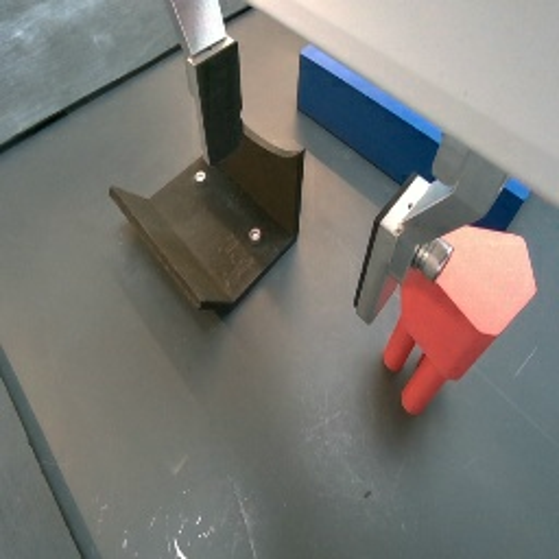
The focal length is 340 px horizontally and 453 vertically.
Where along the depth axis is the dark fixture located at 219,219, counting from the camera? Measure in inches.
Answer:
Approx. 11.9 inches.
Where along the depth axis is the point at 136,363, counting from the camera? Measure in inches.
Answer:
Approx. 9.9 inches.
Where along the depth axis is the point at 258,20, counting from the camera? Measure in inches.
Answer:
Approx. 18.4 inches.
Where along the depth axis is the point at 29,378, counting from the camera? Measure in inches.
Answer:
Approx. 9.6 inches.
